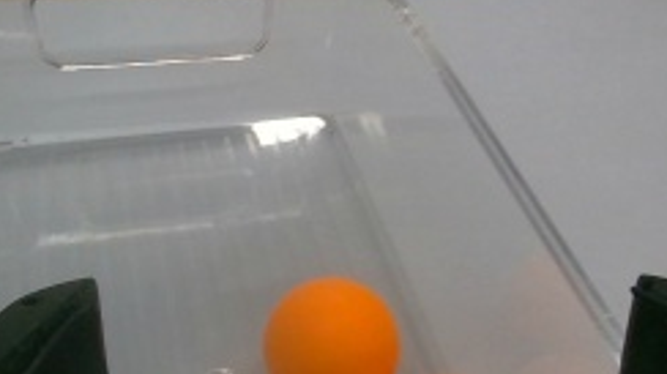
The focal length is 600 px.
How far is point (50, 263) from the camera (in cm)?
21.3
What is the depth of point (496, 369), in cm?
20.9
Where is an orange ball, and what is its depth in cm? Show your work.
Location: (329, 337)
Edge pixels: (263, 345), (397, 345)
Span in pixels = 397 - 263 = 134 px
True span ≈ 3.9 cm
Depth = focal length * true span / span in pixels = 600 * 3.9 / 134 = 17.5 cm
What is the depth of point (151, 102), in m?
0.269
